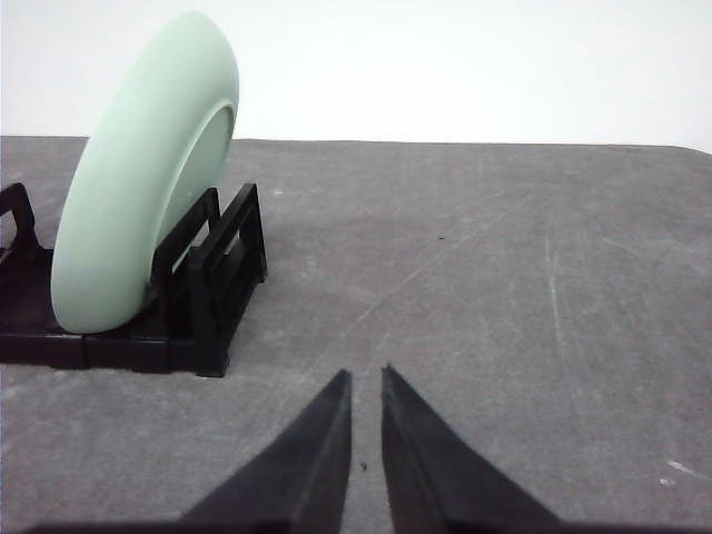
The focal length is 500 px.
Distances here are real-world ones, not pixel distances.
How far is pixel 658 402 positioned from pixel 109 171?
1.008ft

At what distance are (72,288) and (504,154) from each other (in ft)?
1.80

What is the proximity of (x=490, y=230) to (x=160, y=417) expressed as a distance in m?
0.32

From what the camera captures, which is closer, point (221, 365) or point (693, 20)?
point (221, 365)

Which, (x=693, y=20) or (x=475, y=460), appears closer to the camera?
(x=475, y=460)

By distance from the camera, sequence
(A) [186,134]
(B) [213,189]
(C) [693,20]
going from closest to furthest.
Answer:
(A) [186,134]
(B) [213,189]
(C) [693,20]

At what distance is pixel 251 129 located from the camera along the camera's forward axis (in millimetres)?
703

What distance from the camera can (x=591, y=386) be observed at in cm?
29.7

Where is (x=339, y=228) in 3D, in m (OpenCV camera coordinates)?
(-0.024, -0.035, 0.471)

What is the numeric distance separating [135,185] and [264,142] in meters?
0.48

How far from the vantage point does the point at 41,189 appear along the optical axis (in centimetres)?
54.3

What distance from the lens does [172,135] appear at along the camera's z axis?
0.23 metres

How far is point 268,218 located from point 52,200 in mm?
229

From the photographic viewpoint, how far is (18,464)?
0.25 meters

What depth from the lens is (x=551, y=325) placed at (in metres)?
0.35

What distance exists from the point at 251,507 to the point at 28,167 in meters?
0.67

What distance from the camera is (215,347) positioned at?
295mm

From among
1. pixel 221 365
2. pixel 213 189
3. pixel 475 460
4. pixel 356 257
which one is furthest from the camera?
pixel 356 257

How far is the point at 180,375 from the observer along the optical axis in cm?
30.2

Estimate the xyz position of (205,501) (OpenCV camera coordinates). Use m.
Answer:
(-0.023, 0.033, 0.072)

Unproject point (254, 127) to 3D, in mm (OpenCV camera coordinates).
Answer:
(-155, -193, 702)

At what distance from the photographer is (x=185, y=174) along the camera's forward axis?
0.27m

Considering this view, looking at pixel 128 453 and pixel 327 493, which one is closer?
pixel 327 493
